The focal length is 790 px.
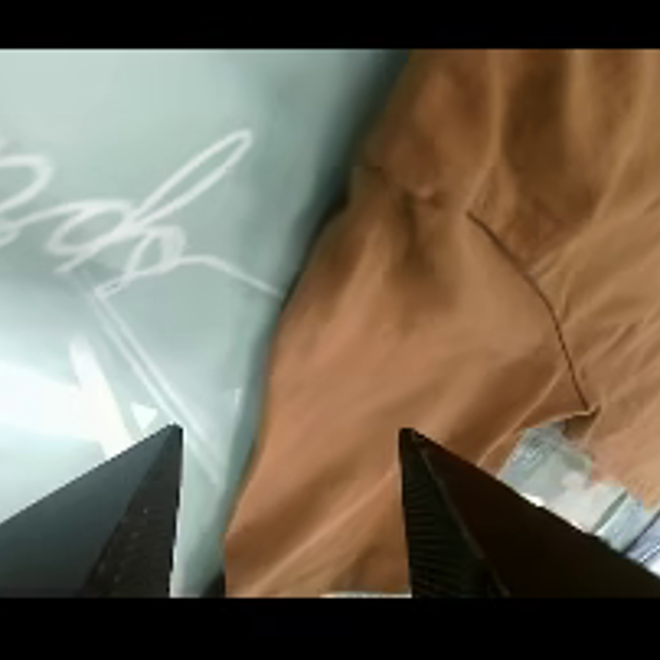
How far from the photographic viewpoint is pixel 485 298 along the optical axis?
9.96 inches

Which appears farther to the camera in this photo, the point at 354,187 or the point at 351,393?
the point at 351,393

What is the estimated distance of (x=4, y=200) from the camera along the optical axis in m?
0.14

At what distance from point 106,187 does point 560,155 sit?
0.14 metres

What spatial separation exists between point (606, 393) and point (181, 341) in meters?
0.27

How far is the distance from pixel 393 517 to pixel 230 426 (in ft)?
0.45

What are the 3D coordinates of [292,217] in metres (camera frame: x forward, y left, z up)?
(0.192, 0.009, 0.028)

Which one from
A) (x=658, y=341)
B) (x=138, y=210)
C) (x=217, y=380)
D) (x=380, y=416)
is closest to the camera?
(x=138, y=210)

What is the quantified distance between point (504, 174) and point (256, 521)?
141mm

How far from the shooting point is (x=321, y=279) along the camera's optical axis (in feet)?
0.69

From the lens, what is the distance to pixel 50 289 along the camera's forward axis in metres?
0.16

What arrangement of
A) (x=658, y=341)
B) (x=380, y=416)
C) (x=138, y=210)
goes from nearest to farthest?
(x=138, y=210) → (x=380, y=416) → (x=658, y=341)

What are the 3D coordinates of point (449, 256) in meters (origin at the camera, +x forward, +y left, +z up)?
(0.228, -0.034, 0.021)

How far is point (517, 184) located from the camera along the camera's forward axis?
241mm

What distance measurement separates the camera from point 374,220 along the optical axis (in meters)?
0.21

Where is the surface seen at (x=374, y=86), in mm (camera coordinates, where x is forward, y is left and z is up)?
(182, -10, 56)

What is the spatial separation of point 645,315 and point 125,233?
0.899 ft

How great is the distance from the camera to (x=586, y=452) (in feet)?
1.53

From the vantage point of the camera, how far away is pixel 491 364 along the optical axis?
0.30 m

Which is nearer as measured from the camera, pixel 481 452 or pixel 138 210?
pixel 138 210

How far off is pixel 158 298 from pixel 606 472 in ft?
1.35

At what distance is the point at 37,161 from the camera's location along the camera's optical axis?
0.461 feet

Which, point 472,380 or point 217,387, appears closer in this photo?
point 217,387
